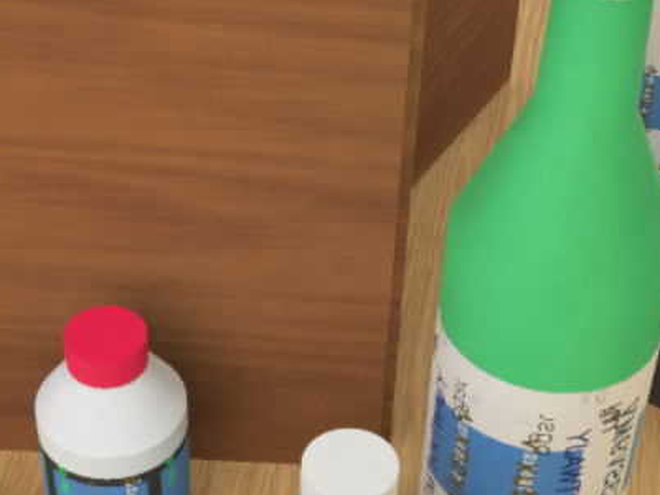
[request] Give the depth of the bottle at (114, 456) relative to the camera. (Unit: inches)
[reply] 23.0 inches.
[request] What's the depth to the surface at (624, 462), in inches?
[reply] 22.1 inches.
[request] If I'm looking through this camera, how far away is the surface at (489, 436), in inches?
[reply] 21.3 inches.
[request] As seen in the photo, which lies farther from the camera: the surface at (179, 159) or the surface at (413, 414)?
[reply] The surface at (413, 414).
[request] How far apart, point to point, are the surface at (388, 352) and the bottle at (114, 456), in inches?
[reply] 4.9 inches.
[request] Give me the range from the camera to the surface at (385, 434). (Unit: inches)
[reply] 26.8 inches.
